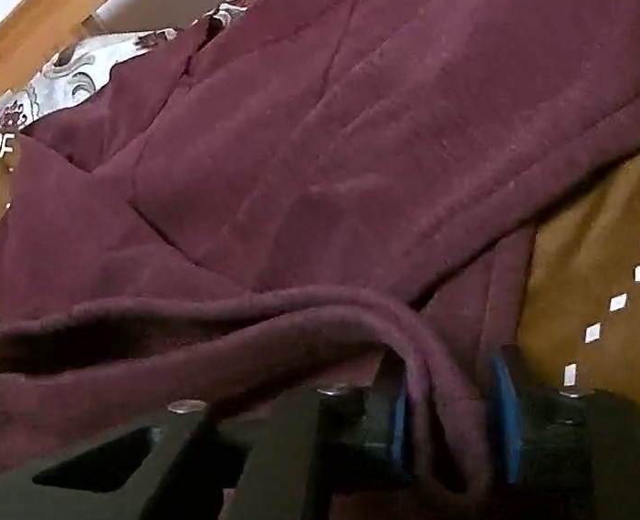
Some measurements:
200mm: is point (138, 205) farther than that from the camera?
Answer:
Yes.
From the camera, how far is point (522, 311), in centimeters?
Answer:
I'd estimate 17.8cm.
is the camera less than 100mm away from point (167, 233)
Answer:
No.
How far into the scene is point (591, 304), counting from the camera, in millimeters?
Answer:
Roughly 159mm.
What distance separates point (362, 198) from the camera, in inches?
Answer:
Roughly 8.9in from the viewpoint.
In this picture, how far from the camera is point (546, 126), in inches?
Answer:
Around 7.4in.
